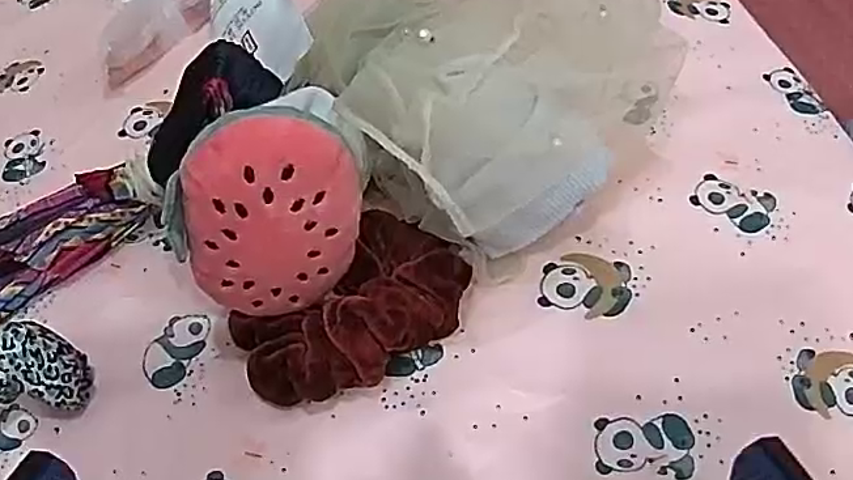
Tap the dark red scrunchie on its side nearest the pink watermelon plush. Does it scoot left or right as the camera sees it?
right

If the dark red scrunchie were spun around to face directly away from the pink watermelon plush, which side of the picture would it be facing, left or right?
right

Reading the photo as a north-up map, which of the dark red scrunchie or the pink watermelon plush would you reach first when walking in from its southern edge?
the dark red scrunchie

